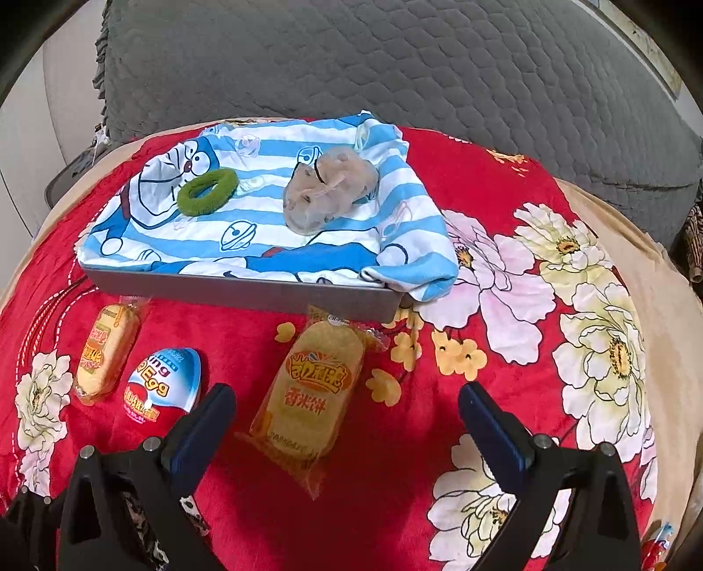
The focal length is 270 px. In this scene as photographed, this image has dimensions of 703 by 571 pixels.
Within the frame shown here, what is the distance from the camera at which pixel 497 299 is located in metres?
0.187

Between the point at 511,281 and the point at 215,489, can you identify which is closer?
the point at 215,489

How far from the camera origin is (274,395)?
0.431 ft

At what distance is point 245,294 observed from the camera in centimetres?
17.2

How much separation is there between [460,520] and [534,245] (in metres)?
0.258

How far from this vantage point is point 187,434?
69 mm

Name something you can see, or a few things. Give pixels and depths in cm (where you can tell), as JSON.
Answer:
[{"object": "egg", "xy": [165, 387], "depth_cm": 12.0}, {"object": "grey tray", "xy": [246, 292], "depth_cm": 17.1}, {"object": "grey quilted cushion", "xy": [396, 66]}, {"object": "beige scrunchie", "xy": [330, 193], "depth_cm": 20.4}, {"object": "green scrunchie", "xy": [207, 191]}]

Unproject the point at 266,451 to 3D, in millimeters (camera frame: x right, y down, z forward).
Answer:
(-41, 71, 115)

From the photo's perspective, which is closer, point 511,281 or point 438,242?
point 438,242

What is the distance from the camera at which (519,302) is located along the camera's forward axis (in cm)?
18.8

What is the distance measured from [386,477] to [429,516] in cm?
3.7

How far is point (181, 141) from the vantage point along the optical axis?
1.169ft

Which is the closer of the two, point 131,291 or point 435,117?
point 131,291

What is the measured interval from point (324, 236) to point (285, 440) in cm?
16.5

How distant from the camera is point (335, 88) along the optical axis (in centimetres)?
41.1

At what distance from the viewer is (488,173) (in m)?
0.305

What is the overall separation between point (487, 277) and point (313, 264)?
0.140 metres

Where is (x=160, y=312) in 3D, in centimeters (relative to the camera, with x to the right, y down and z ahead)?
(-15.4, 0.4, 18.1)
